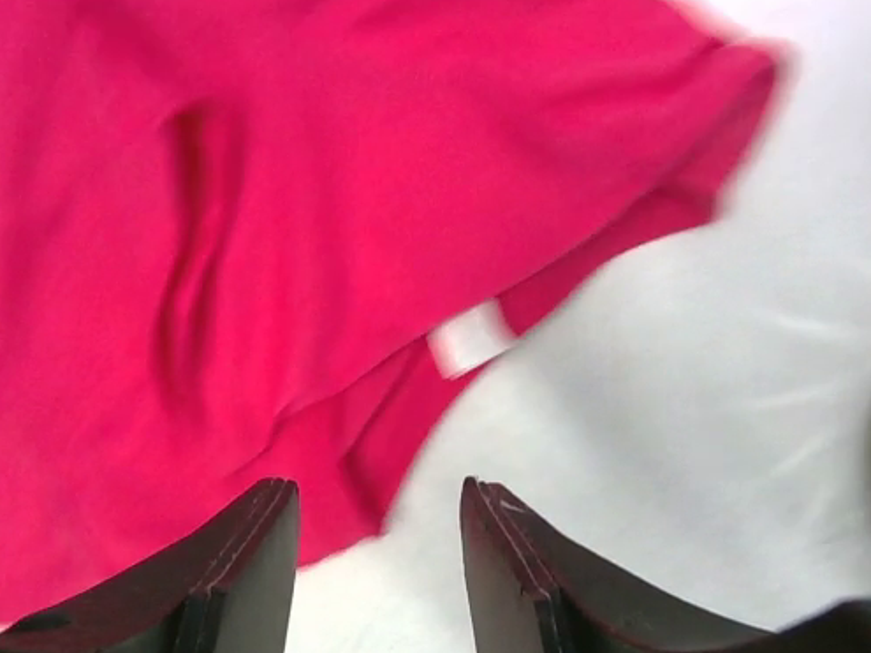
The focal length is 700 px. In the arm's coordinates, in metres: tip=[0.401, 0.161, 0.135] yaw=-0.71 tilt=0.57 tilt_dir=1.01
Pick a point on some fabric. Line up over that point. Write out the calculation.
Fabric: pixel (157, 224)
Spot straight below the gripper: (403, 347)
Offset right in the picture ≈ -0.094 m
Offset up in the picture ≈ 0.045 m
Picture right, in the arm's axes = (cos(yaw), sin(yaw)) = (cos(-0.71), sin(-0.71)) = (0.758, -0.652)
Picture up, in the arm's axes = (-sin(yaw), cos(yaw)) = (0.652, 0.758)
Move = offset right × picture right + offset up × picture up = -0.094 × (0.758, -0.652) + 0.045 × (0.652, 0.758) = (-0.042, 0.095) m
New position = tip + move = (0.401, 0.161) + (-0.042, 0.095) = (0.359, 0.256) m
Length of the move = √((-0.042)² + 0.095²) = 0.104 m
Lined up before the move (within 0.02 m)? 0.104 ≥ 0.02, so no
